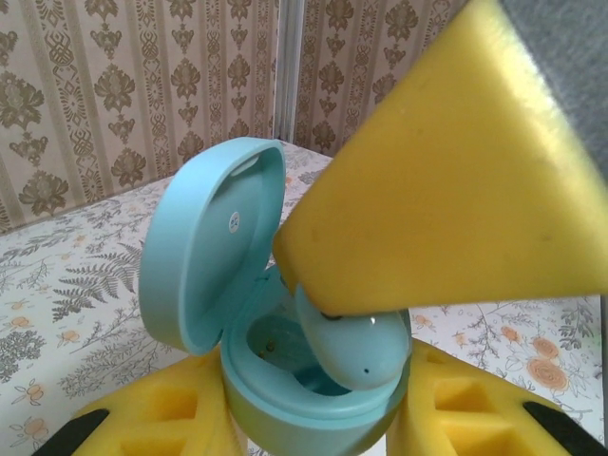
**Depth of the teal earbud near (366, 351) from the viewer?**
Looks like 0.057 metres.

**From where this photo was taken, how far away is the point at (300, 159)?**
It's about 0.830 metres away.

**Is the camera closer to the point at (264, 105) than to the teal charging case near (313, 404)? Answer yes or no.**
No

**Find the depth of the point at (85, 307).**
Estimated at 0.408 metres.

